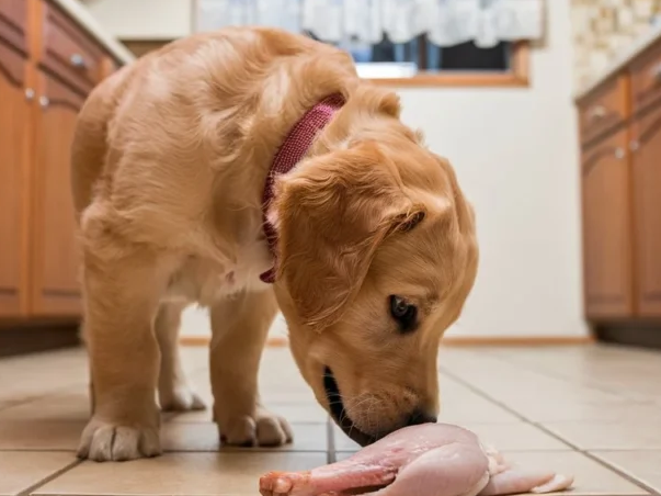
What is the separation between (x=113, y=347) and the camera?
4.82ft

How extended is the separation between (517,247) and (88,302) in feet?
13.5

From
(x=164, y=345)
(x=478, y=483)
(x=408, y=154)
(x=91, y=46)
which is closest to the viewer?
(x=478, y=483)

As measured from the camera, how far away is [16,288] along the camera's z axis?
11.5 feet

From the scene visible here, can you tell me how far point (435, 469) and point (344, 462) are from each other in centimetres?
11

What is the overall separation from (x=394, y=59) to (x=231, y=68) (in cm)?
408

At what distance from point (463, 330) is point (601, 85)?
1625mm

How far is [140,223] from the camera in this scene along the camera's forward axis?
1.42 meters

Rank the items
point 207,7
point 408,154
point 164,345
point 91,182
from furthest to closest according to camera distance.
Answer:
point 207,7
point 164,345
point 91,182
point 408,154

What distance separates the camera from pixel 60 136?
3917 millimetres

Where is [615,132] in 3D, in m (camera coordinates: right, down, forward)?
(1.53, -0.62, 4.69)

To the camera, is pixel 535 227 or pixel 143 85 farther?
pixel 535 227

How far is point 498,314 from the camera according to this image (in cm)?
525

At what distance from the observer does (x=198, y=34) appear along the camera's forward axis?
1.62 meters

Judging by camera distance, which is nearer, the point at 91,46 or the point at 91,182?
the point at 91,182

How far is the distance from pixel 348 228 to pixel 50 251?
9.56ft

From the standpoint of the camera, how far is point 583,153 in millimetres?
5225

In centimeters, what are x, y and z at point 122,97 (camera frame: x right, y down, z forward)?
(-40, -29, 163)

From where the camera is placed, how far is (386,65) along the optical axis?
5.44 metres

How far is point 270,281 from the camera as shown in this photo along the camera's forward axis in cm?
143

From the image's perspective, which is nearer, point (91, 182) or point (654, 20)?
point (91, 182)

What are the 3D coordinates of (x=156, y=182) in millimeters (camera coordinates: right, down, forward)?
(-288, -108, 1420)

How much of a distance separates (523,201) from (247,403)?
3.96 meters
